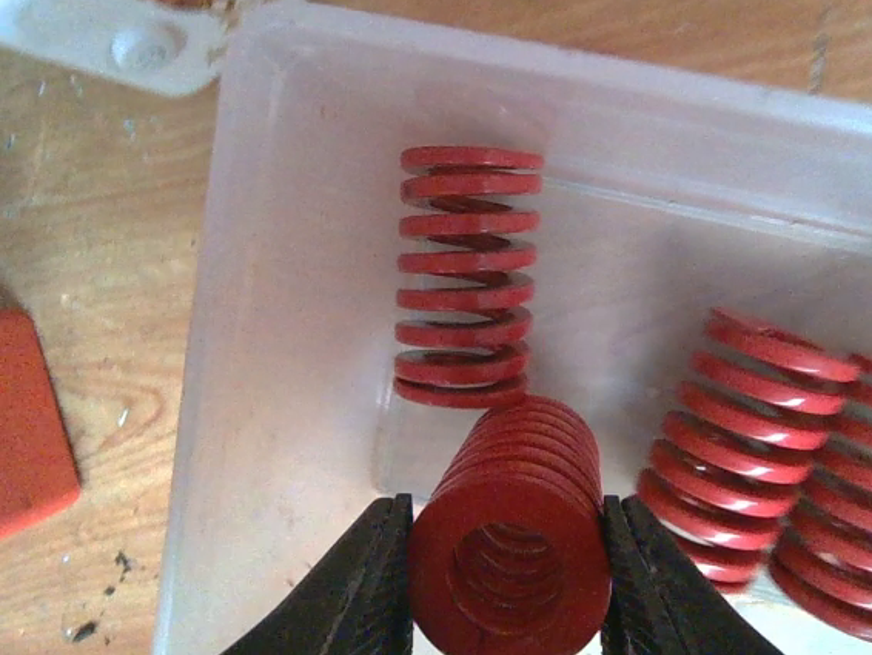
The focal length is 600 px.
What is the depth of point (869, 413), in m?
0.119
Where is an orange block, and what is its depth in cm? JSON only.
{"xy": [39, 480], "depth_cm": 15.9}
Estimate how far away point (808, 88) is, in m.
0.131
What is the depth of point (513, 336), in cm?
11.8
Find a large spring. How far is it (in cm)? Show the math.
Position in the image: (470, 364)
Opposite edges: (457, 405), (472, 148)
Apparent size = √((472 - 457)² + (405 - 148)²) = 257 px
Physical size ≈ 4.9 cm
Depth = focal length · physical size / apparent size = 600 · 4.9 / 257 = 11.4 cm
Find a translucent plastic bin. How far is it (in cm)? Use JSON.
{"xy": [823, 218], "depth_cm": 13.1}
